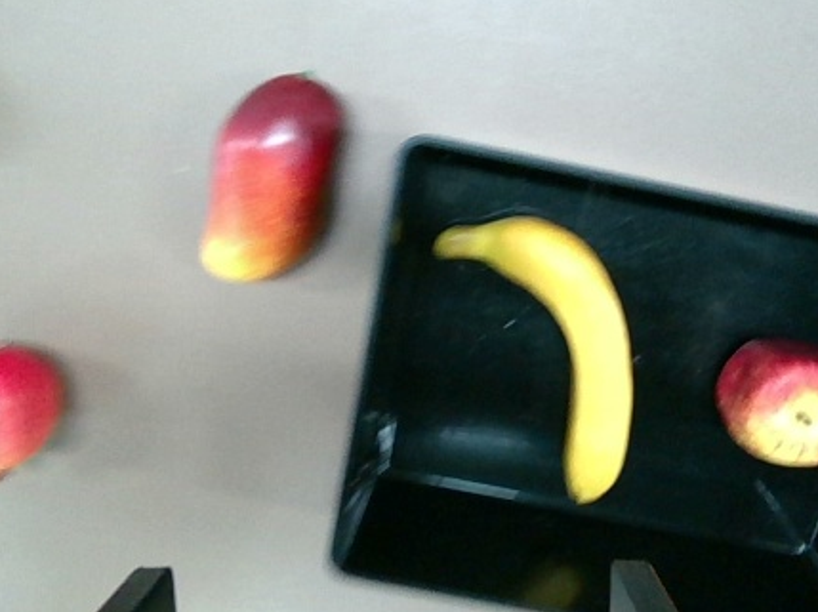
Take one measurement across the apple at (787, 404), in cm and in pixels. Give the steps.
Actual size ≈ 6.9 cm
Edges: (773, 463), (803, 343)
Apparent size = √((803 - 773)² + (463 - 343)²) = 124 px
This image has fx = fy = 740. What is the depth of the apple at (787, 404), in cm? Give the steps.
Distance = focal length · actual size / apparent size = 740 · 6.9 / 124 = 41.2 cm
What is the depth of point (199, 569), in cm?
52.1
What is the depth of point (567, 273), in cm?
40.0
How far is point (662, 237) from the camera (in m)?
0.434
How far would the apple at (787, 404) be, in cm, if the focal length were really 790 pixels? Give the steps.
Distance = focal length · actual size / apparent size = 790 · 6.9 / 124 = 44.0 cm
